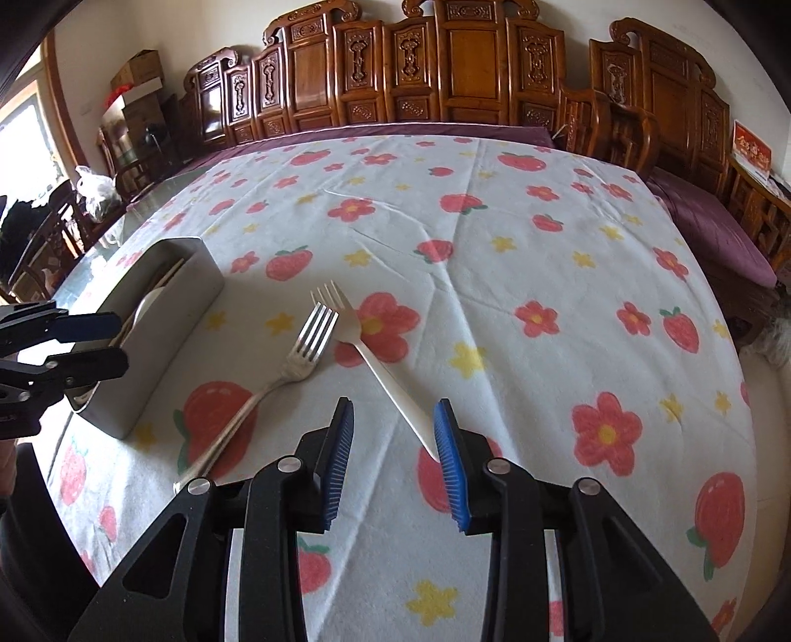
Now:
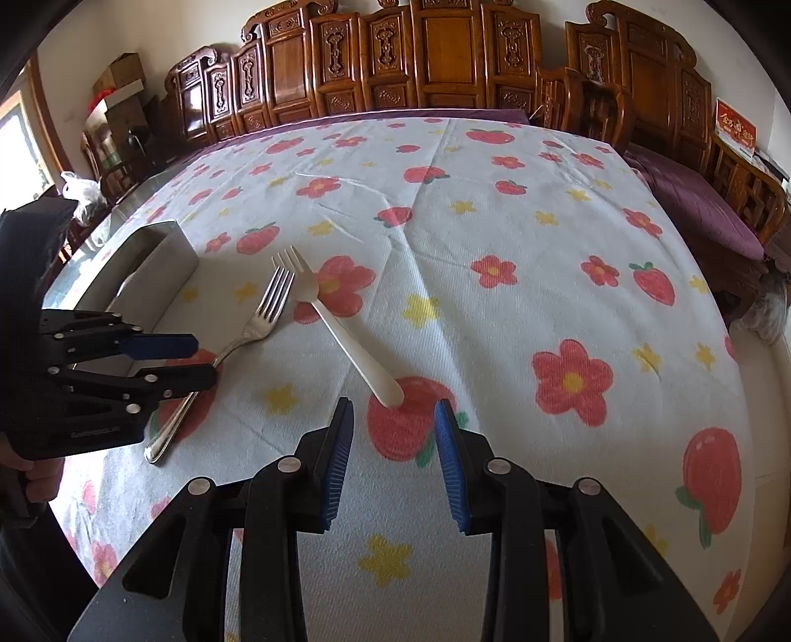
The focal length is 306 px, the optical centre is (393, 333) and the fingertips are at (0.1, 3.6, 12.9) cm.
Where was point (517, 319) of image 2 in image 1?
[560, 370]
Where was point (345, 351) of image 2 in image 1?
[393, 400]
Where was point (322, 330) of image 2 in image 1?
[367, 375]
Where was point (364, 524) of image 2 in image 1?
[413, 570]
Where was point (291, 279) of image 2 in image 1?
[335, 318]
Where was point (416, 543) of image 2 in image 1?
[461, 587]
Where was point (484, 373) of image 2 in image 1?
[529, 427]
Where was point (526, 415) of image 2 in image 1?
[565, 467]
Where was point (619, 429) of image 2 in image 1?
[644, 478]
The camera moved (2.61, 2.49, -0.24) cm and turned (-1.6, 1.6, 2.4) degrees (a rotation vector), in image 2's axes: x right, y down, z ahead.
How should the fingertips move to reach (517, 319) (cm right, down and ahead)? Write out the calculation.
Match in image 1: (560, 370)
Lens distortion: too large to triangulate
Depth ~ 18.7 cm
Right of the camera ~ 8.1 cm
Down from the camera ~ -0.9 cm
From the fingertips = (right, down, depth) - fingertips = (8.1, -0.9, 18.7) - (0.1, 3.6, 12.9) = (8.0, -4.5, 5.8) cm
Is that point where the fingertips would close? no
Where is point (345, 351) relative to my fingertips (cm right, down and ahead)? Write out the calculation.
Match in image 1: (393, 400)
Lens distortion: small
Without the rotation = (393, 400) rotated by (1.6, -1.6, -2.4) degrees = (387, 391)
Shift in x = 387 - 345 = 42 px
Pixels from centre = 387 - 393 = -6 px
Depth = (focal length * move right - pixels from centre * move ahead) / shift = (306 * 2.61 - (-6) * (-0.24)) / 42 = (798.66 - 1.44) / 42 = 797.22 / 42 = 19.0 cm
Right of the camera = (x - centre x) * depth / focal length = (345 - 393) * 19.0 / 306 = -3.0 cm
Down from the camera = (y - centre y) * depth / focal length = (351 - 333) * 19.0 / 306 = 1.1 cm
From the fingertips = (right, down, depth) - fingertips = (-3.0, 1.1, 19.0) - (0.1, 3.6, 12.9) = (-3.1, -2.5, 6.1) cm
Is that point where the fingertips would close? no
